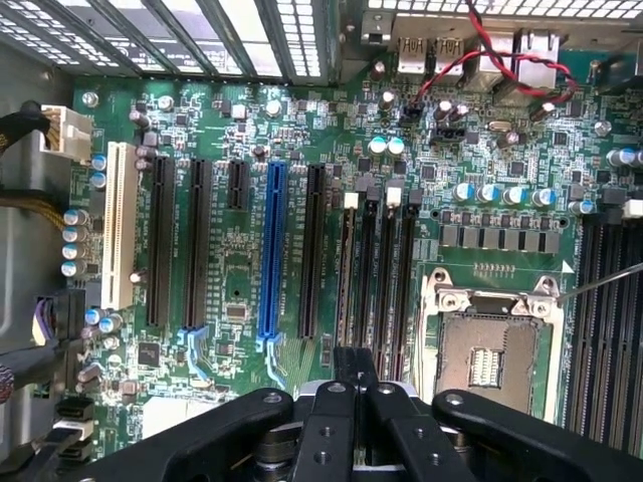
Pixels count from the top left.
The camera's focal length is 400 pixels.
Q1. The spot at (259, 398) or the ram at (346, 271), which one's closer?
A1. The spot at (259, 398) is nearer the lens.

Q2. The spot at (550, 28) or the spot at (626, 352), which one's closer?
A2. The spot at (550, 28) is nearer the lens.

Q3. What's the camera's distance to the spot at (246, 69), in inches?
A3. Approximately 7.7 inches.

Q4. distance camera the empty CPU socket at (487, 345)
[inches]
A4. About 8.2 inches.

